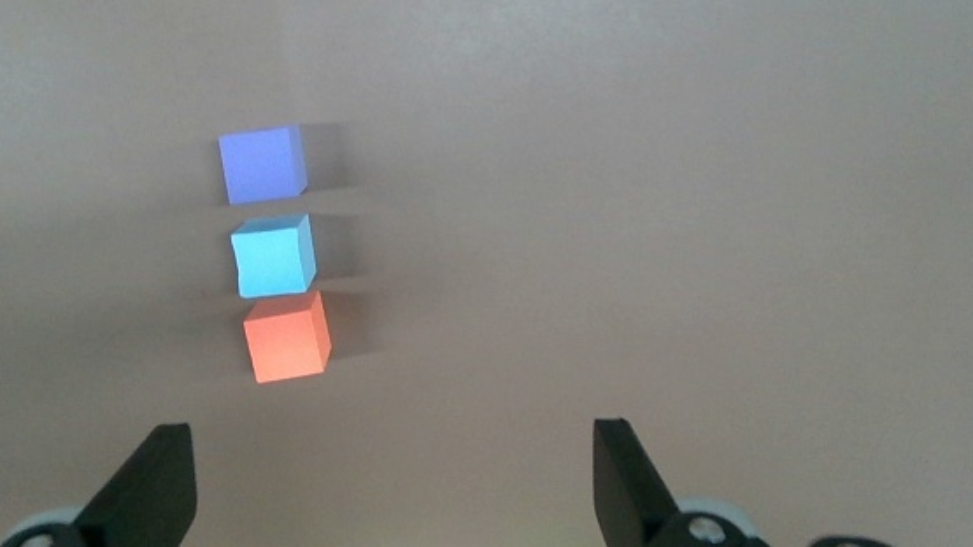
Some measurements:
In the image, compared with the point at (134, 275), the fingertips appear lower.
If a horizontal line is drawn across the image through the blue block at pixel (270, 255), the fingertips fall below it.
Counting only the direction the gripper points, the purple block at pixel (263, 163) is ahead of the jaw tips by 42.5 cm.
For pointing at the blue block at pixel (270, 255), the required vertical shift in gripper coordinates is down.
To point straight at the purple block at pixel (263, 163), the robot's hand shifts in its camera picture up.
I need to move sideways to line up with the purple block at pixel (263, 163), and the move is 13.5 cm to the left.
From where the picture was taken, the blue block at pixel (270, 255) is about 59.1 cm away.
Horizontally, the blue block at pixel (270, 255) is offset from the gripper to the left.
